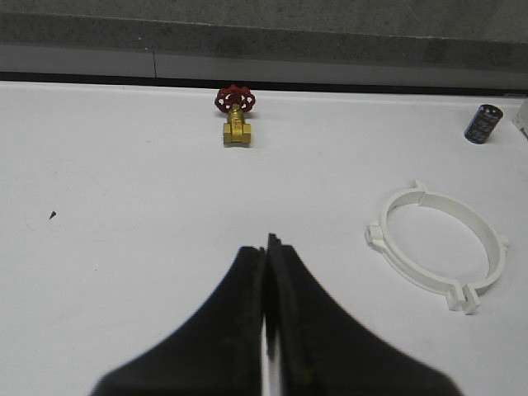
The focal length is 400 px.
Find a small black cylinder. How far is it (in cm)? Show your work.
Location: (488, 115)
Edges: (472, 142), (493, 107)
Apparent size = sqrt((493 - 472)^2 + (142 - 107)^2) = 41 px
Real size ≈ 5.1 cm
Distance from the camera = focal length * real size / apparent size = 400 * 5.1 / 41 = 49.8 cm
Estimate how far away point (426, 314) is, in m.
0.37
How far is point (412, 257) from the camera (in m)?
0.41
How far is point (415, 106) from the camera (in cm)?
59.2
